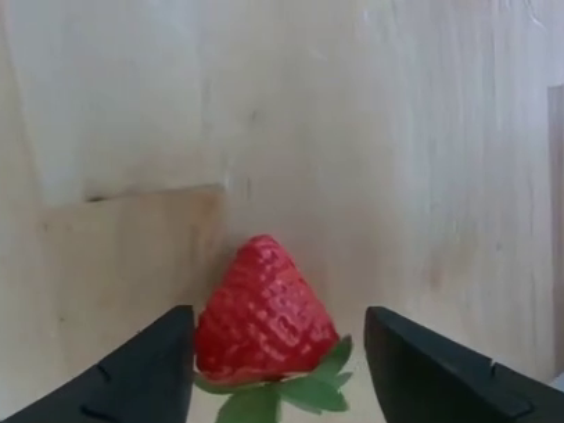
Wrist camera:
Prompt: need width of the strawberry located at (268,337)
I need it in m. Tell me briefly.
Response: For the strawberry located at (268,337), the width is 0.030 m.

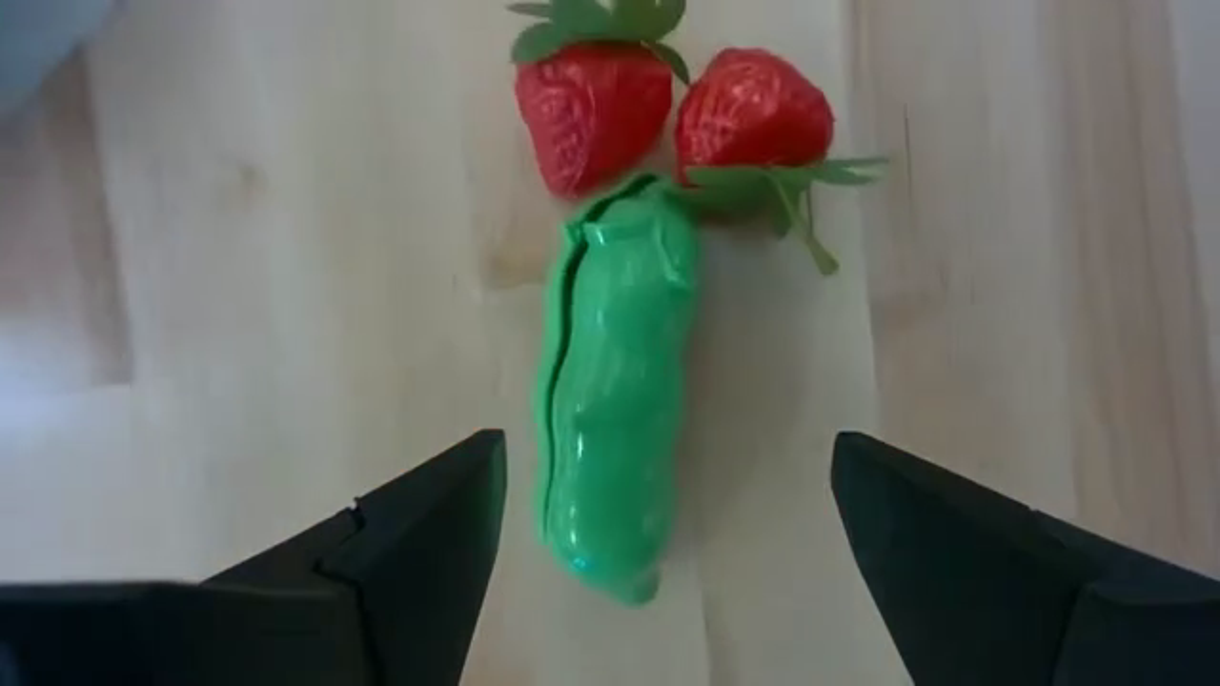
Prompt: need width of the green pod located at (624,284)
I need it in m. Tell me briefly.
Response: For the green pod located at (624,284), the width is 0.029 m.

